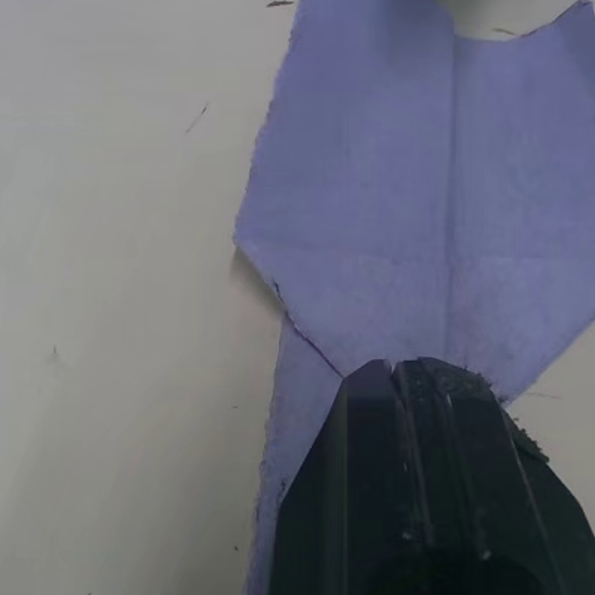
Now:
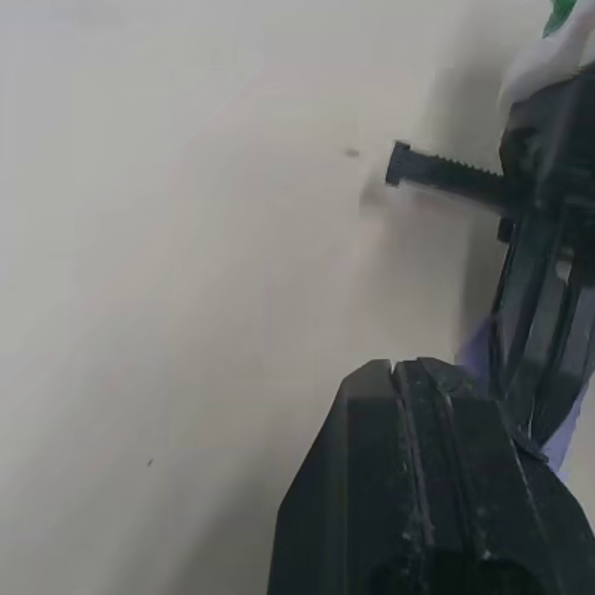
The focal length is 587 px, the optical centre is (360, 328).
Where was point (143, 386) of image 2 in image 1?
[17, 332]
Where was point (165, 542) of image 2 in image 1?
[59, 523]
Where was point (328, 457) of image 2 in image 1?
on the gripper
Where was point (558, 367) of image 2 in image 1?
moved
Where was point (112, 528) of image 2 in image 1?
out of view
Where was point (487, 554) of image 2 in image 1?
on the gripper
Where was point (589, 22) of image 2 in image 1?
out of view
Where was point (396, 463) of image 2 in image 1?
on the gripper
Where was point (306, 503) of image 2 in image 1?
on the gripper
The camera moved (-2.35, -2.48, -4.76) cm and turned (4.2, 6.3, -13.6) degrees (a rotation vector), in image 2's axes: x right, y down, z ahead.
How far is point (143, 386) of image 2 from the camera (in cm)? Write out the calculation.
Match in image 1: (17, 332)
Lens distortion: small
Corrected for the turn = (17, 332) rotated by (-4.2, -6.3, 13.6) degrees = (-70, 282)
Shift in x = -70 - 143 = -213 px
Pixels from centre = -70 - 360 = -430 px
Depth = (focal length * move right - pixels from centre * move ahead) / shift = (587 * (-2.35) - (-430) * (-4.76)) / (-213) = (-1379.45 - 2046.8) / (-213) = -3426.25 / (-213) = 16.1 cm
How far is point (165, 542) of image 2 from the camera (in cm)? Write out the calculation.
Match in image 1: (59, 523)
Lens distortion: small
Corrected for the turn = (59, 523) rotated by (-4.2, -6.3, 13.6) degrees = (-84, 495)
Shift in x = -84 - 165 = -249 px
Pixels from centre = -84 - 360 = -444 px
Depth = (focal length * move right - pixels from centre * move ahead) / shift = (587 * (-2.35) - (-444) * (-4.76)) / (-249) = (-1379.45 - 2113.44) / (-249) = -3492.89 / (-249) = 14.0 cm
